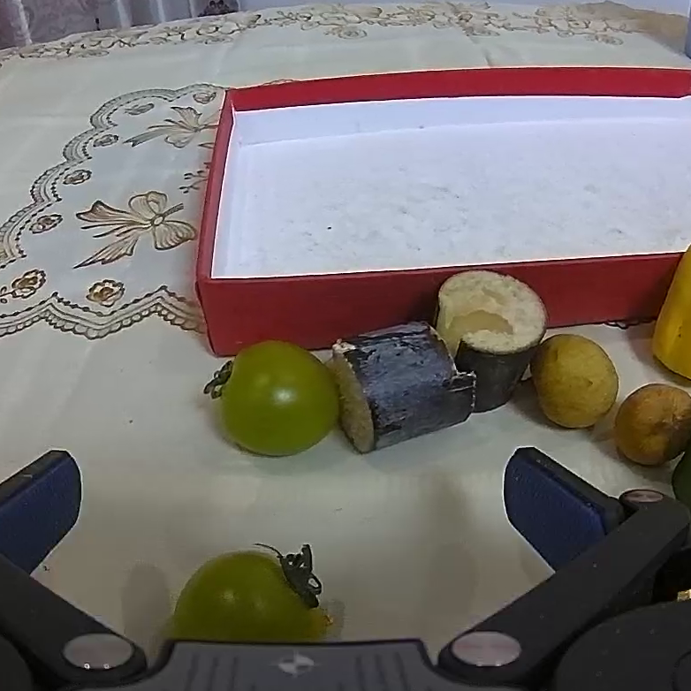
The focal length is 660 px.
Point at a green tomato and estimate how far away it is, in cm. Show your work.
Location: (277, 394)
Endpoints: (223, 424), (330, 372)
Apparent size = sqrt((330 - 223)^2 + (424 - 372)^2) = 119 px
Real size ≈ 3.5 cm
Depth = focal length * real size / apparent size = 660 * 3.5 / 119 = 19.4 cm
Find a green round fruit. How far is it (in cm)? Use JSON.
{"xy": [243, 597], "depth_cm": 13.4}
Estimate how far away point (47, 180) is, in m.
0.37
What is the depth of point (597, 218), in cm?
29.0
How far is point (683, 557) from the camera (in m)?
0.08
